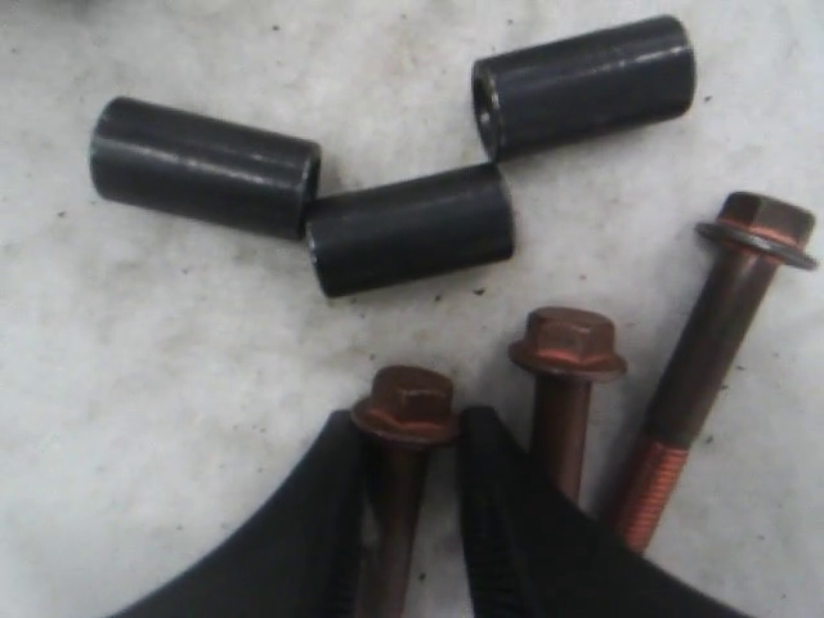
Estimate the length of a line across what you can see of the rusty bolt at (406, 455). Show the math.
Real span ≈ 3.8 cm
Opposite edges: (403, 367), (410, 568)
Span in the image = sqrt((410 - 403)^2 + (568 - 367)^2) = 201 px
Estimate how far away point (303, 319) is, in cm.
11.9
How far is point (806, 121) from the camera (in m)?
0.121
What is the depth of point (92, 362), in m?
0.117
